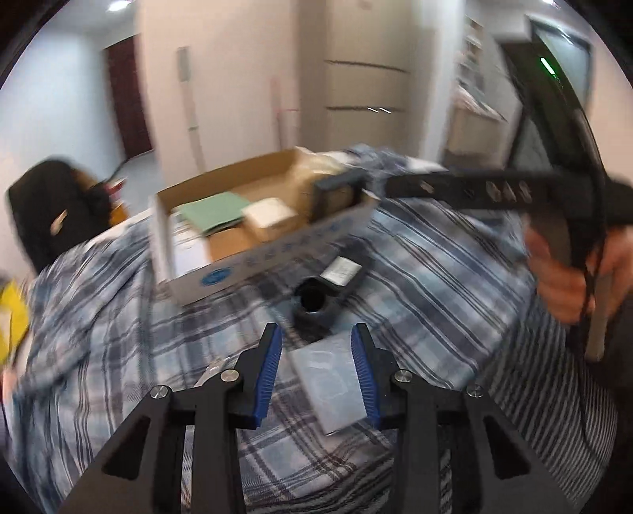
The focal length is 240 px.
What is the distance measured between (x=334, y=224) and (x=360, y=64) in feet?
3.706

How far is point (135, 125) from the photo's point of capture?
253.8cm

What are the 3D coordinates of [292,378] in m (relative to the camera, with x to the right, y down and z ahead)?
(-0.018, 0.082, 0.164)

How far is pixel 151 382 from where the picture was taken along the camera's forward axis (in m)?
0.149

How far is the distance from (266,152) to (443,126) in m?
1.281

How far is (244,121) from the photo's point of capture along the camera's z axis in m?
1.271

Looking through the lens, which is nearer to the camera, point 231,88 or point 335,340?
point 335,340

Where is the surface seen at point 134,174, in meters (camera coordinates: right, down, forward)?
(-2.411, -1.231, 2.379)

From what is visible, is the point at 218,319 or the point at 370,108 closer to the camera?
the point at 218,319

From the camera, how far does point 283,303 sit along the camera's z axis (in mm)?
211

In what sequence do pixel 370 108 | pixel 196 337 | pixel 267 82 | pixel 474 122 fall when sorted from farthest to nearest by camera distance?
1. pixel 474 122
2. pixel 267 82
3. pixel 370 108
4. pixel 196 337

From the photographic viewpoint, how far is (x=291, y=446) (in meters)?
0.129

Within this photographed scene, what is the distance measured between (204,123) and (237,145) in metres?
0.269

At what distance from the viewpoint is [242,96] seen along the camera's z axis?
115.2cm

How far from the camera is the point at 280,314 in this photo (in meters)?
0.204

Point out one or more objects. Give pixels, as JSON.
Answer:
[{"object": "clear flat plastic case", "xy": [330, 386]}]

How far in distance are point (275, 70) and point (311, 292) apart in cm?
154.6

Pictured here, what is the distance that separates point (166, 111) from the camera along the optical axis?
1003 millimetres
